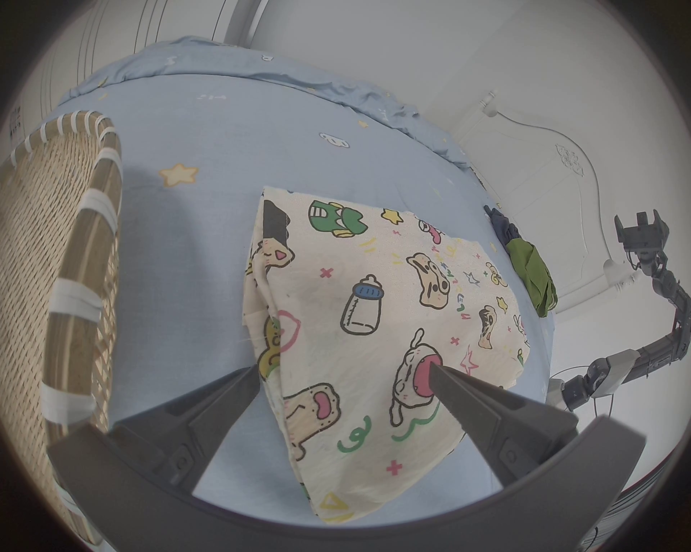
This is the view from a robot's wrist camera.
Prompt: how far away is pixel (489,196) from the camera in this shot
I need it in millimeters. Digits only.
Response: 869

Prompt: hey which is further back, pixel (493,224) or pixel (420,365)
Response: pixel (493,224)

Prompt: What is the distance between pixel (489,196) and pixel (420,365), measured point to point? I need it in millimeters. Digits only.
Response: 1217

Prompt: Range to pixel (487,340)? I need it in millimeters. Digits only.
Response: 145

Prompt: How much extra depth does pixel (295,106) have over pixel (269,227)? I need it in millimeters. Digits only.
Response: 160

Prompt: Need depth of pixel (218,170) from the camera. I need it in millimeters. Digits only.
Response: 136

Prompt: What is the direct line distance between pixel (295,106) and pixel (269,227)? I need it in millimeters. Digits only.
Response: 338

